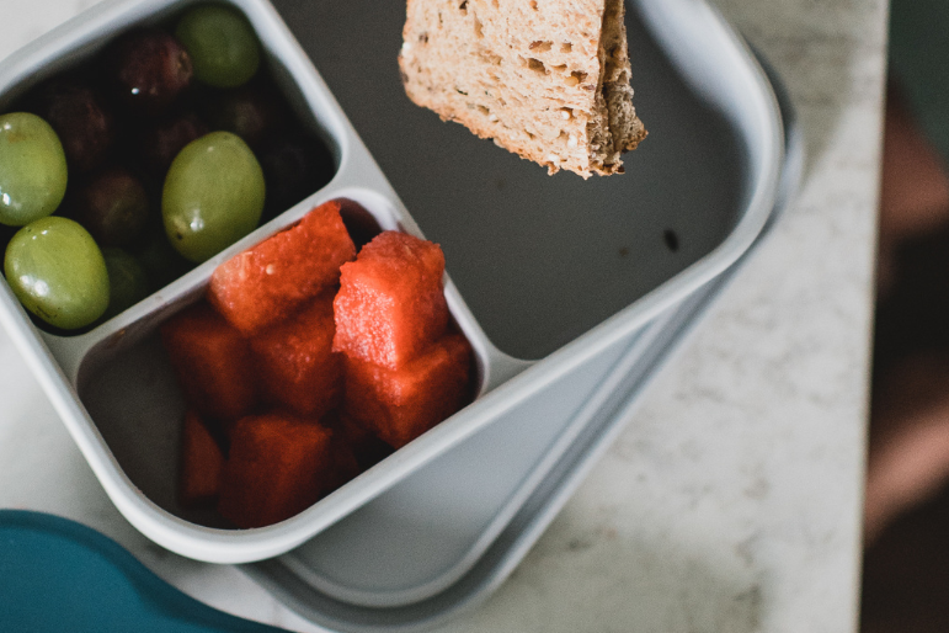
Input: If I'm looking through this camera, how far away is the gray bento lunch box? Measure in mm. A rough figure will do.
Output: 388 mm
